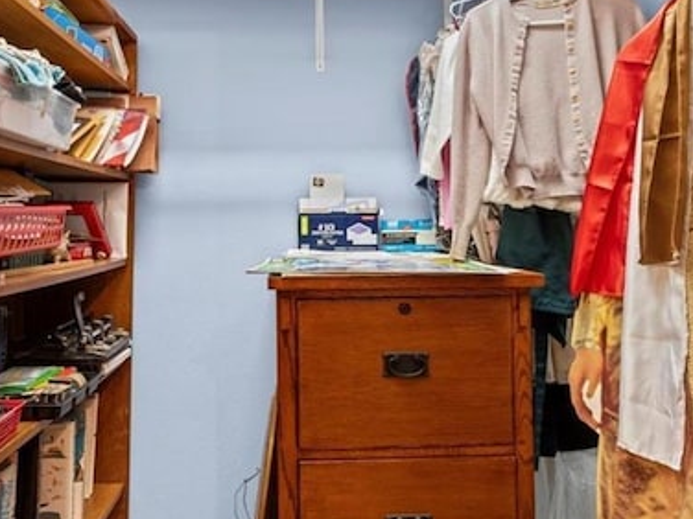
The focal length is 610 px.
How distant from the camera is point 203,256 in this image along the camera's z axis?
1.81 meters

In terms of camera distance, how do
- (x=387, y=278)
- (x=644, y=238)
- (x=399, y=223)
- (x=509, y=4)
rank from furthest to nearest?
(x=399, y=223) → (x=509, y=4) → (x=387, y=278) → (x=644, y=238)

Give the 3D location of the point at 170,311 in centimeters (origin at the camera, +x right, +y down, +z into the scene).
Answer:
(-52, 15, 180)

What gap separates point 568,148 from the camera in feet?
4.18

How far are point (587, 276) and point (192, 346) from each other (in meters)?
1.20

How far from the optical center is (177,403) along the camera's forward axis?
1816 mm

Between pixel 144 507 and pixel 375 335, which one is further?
pixel 144 507

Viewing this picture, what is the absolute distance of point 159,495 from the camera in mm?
1815

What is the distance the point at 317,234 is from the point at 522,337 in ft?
2.56

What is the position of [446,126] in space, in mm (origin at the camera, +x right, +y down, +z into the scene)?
(237, -319, 1455)

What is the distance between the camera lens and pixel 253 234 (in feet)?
5.92

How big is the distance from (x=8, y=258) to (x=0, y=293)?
0.58 feet

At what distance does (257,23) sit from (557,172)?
1.00 metres

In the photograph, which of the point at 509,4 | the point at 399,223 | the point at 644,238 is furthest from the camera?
the point at 399,223

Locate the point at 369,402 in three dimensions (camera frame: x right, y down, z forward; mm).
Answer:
(38, 244, 1077)

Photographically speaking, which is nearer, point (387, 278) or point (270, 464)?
point (387, 278)

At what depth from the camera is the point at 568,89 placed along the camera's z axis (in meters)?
1.28

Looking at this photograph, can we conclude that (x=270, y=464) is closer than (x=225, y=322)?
Yes

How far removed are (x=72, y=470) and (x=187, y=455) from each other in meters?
0.42

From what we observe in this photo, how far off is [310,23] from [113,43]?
22.2 inches

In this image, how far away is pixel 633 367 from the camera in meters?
0.94

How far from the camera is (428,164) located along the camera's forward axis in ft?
5.09

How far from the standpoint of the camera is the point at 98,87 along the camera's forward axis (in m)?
1.68
